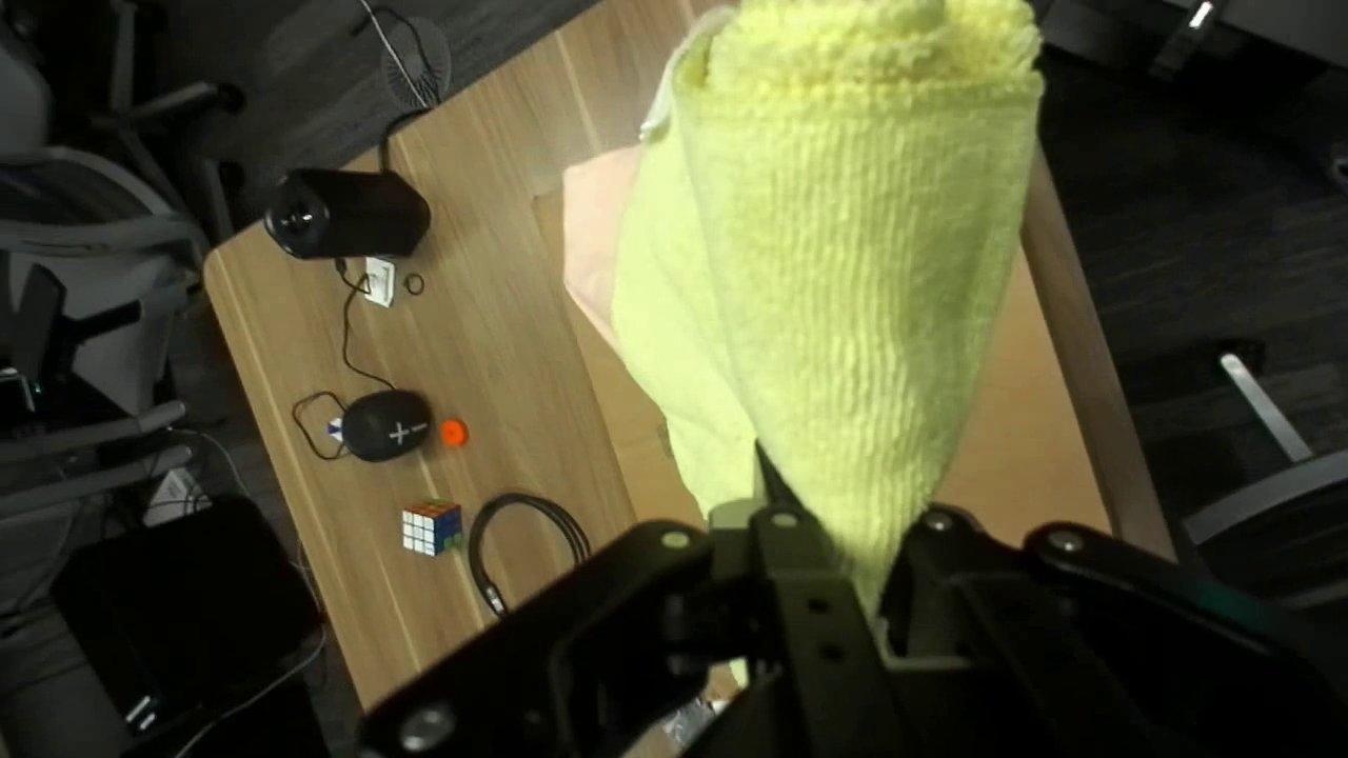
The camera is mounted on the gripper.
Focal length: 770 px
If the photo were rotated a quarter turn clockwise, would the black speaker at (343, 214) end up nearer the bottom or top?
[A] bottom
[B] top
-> B
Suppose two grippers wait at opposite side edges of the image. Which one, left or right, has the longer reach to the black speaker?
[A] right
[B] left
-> A
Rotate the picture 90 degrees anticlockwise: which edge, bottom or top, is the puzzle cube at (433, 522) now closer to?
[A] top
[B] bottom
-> B
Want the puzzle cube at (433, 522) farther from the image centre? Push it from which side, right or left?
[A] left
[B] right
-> B
